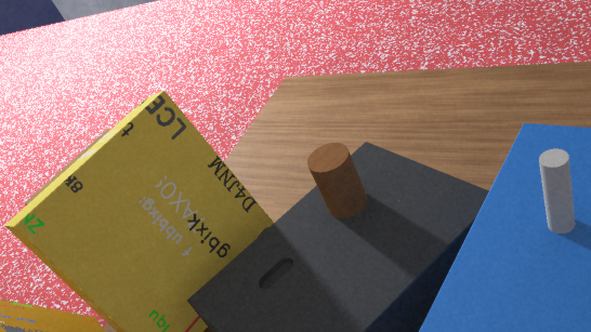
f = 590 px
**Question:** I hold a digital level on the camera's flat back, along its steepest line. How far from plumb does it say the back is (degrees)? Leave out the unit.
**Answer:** 36

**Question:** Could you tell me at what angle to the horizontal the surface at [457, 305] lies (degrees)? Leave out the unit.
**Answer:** 0

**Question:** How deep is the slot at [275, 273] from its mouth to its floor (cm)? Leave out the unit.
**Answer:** 0.4

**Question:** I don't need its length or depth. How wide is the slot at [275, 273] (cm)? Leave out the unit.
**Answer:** 0.9

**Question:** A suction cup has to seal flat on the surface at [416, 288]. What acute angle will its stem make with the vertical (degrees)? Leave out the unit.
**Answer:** 89

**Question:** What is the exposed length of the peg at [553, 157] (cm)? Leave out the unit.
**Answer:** 3.4

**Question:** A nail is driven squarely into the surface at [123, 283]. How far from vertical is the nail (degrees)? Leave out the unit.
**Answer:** 71

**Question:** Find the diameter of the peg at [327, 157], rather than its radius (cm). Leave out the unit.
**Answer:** 2.2

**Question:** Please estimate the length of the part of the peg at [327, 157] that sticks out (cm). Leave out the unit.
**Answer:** 3.3

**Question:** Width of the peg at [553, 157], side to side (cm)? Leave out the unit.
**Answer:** 0.9

